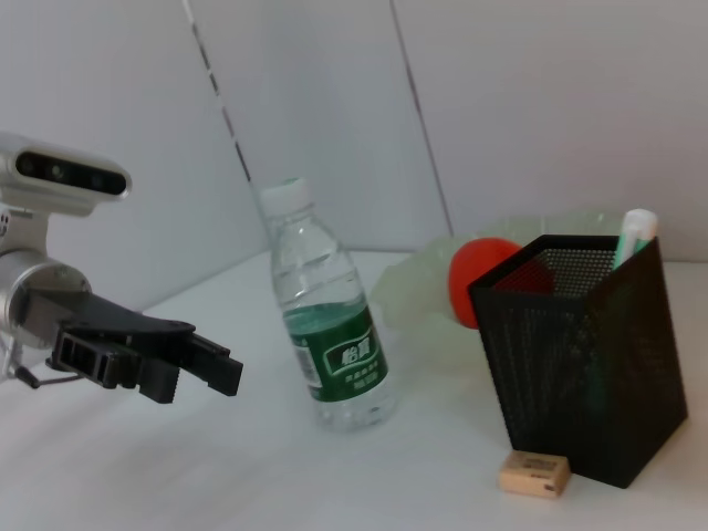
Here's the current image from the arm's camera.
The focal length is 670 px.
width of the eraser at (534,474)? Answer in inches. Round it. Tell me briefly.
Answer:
The real width of the eraser at (534,474) is roughly 1 in.
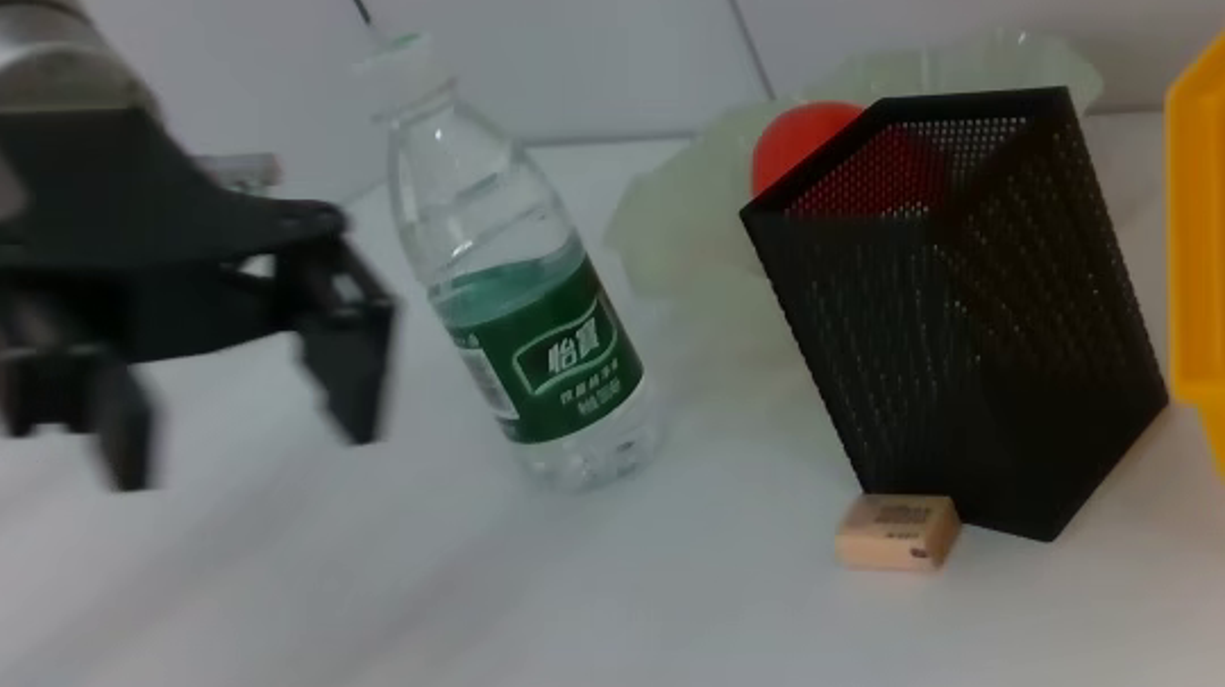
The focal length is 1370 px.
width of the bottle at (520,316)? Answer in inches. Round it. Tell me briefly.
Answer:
The real width of the bottle at (520,316) is roughly 2 in.
